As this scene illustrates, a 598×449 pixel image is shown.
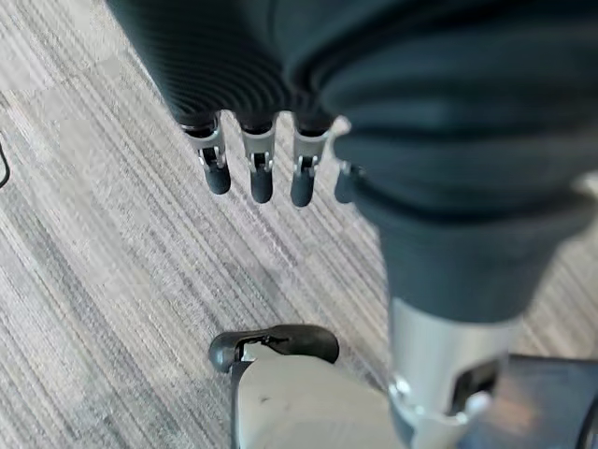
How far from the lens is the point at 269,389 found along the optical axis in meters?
0.23

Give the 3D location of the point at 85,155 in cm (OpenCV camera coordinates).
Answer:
(-35.3, -13.8, 47.0)

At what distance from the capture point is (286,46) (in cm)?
5.9

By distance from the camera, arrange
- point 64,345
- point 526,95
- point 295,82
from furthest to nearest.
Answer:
1. point 64,345
2. point 295,82
3. point 526,95

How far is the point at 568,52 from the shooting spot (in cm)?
4.0

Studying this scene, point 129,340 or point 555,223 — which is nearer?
point 555,223

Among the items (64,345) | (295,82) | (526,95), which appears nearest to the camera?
(526,95)

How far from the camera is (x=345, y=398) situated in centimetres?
20.5

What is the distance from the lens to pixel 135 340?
0.44m

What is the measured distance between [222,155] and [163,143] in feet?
1.26

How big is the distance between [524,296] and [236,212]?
17.85 inches

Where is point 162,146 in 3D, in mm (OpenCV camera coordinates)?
(-237, -158, 484)

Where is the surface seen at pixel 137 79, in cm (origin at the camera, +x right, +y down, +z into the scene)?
(-28.6, -27.6, 49.9)

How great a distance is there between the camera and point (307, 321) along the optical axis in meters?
0.47

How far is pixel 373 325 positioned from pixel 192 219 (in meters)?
0.34

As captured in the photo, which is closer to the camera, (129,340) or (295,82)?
(295,82)

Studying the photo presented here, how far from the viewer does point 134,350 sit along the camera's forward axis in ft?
1.43

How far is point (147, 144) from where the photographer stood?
0.48m

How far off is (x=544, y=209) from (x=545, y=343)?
60.4cm

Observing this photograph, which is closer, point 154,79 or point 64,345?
point 154,79

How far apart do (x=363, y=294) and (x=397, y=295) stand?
1.402 feet

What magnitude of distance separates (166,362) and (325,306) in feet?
0.83

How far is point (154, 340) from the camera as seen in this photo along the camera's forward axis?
0.44 metres
